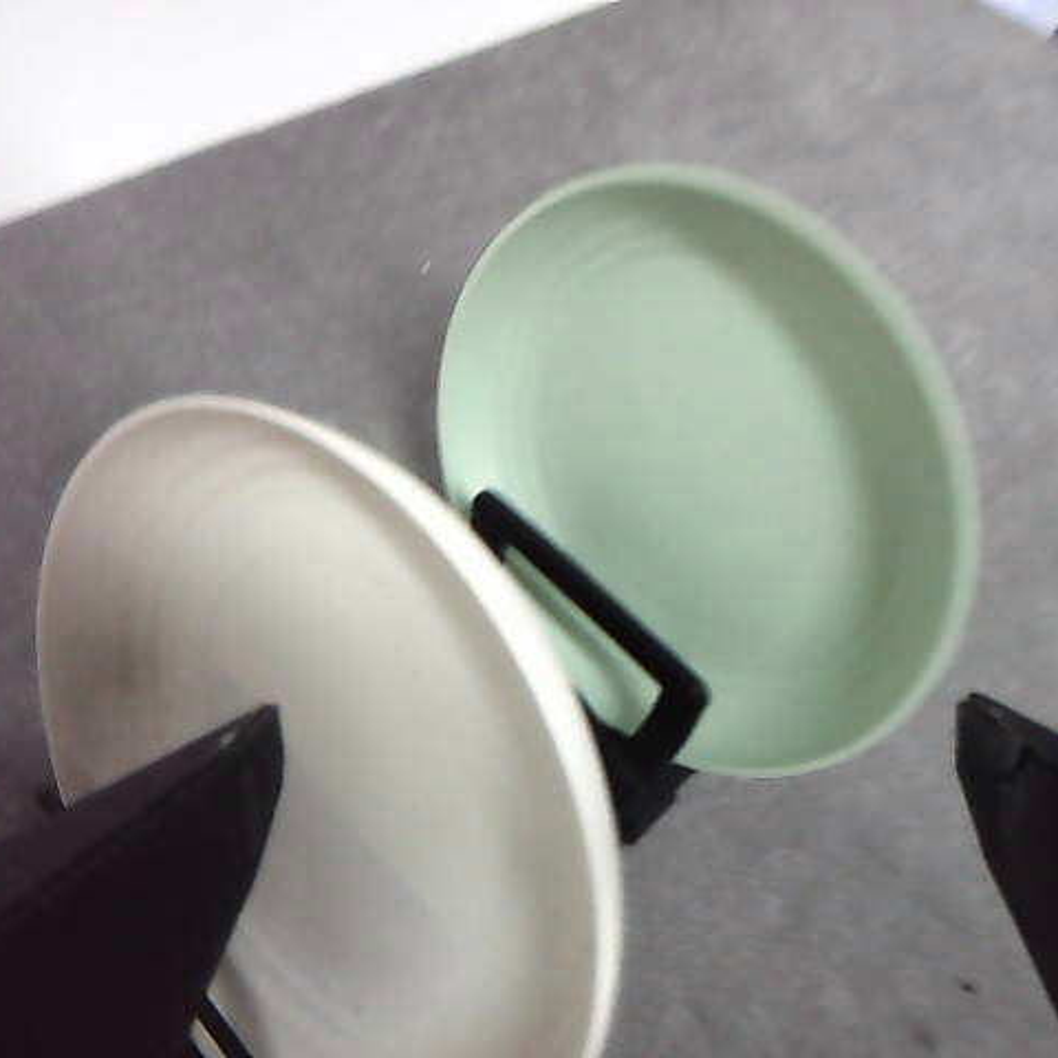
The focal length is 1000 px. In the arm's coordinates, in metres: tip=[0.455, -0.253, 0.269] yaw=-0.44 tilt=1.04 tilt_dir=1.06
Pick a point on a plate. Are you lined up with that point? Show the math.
Plate: pixel (241, 560)
Where the gripper would land if lowered straight down: (560, 1015)
Error right in the picture ≈ -0.092 m
Error up in the picture ≈ 0.111 m
Picture right, in the arm's axes = (cos(yaw), sin(yaw)) = (cos(-0.44), sin(-0.44)) = (0.905, -0.426)
Picture up, in the arm's axes = (-sin(yaw), cos(yaw)) = (0.426, 0.905)
Move = error right × picture right + error up × picture up = -0.092 × (0.905, -0.426) + 0.111 × (0.426, 0.905) = (-0.036, 0.140) m
New position = tip + move = (0.455, -0.253) + (-0.036, 0.140) = (0.419, -0.113) m
Length of the move = √((-0.036)² + 0.140²) = 0.145 m
Lined up (within 0.02 m)? 0.145 ≥ 0.02, so no
